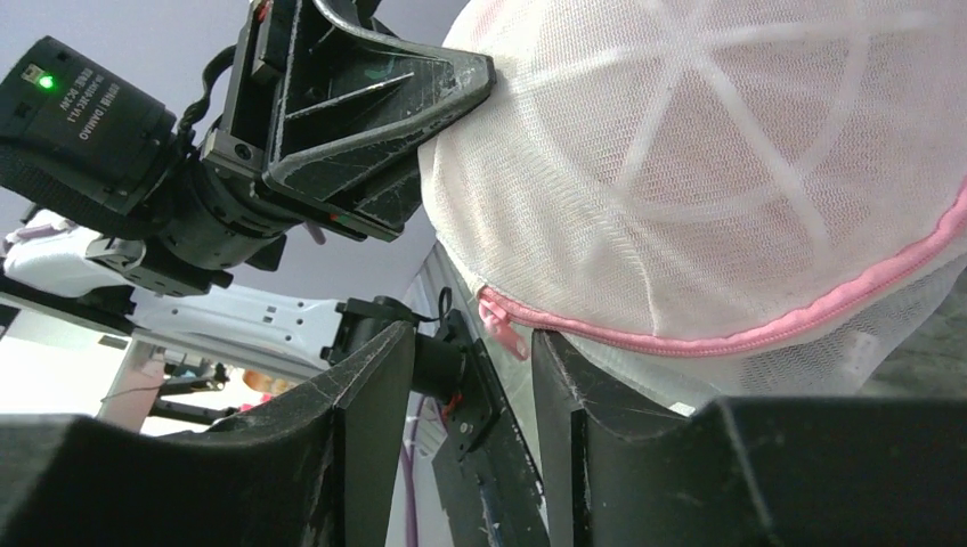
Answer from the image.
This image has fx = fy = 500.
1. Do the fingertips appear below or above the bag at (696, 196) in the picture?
below
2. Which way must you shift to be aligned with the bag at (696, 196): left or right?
right
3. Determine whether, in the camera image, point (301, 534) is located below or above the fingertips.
below
